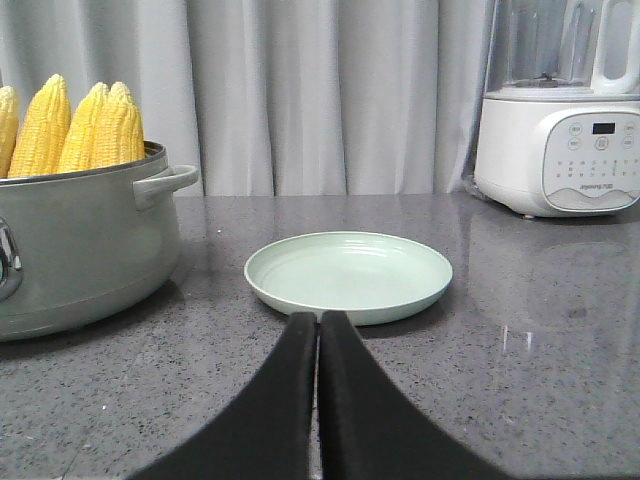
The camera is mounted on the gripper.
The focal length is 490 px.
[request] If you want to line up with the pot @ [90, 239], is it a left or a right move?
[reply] left
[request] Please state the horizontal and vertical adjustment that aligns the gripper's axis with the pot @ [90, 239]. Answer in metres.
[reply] left 0.172 m, then down 0.077 m
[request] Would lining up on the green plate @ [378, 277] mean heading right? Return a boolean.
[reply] true
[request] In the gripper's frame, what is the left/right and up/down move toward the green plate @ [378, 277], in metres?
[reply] right 0.065 m, then down 0.159 m
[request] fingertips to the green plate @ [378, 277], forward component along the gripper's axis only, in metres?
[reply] 0.347 m
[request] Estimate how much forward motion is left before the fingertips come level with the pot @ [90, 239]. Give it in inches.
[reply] 10.0 in
